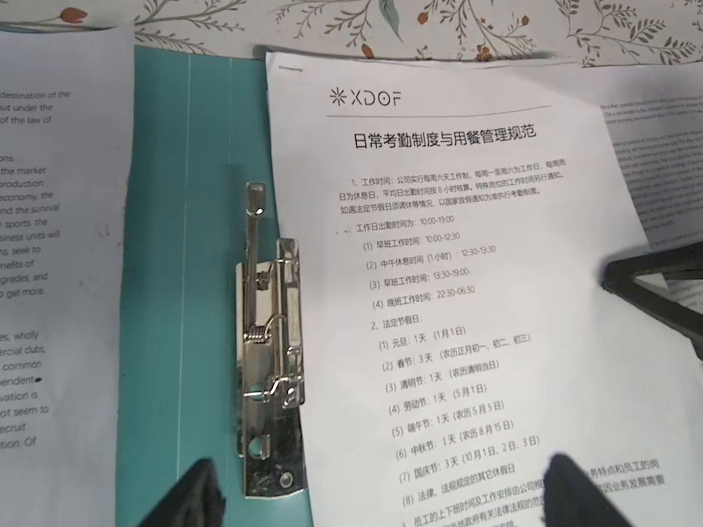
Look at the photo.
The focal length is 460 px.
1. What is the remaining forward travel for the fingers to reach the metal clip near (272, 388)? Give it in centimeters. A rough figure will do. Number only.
10
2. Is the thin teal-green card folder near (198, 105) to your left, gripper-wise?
yes
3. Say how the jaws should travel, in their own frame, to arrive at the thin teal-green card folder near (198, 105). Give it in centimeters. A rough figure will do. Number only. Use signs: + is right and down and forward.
-9, -3, 18
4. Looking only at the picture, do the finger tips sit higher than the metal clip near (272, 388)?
no
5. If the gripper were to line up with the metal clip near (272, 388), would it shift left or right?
left
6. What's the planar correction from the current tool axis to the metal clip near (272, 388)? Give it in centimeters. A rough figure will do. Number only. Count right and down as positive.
-5, 7
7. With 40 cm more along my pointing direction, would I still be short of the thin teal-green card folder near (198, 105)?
no
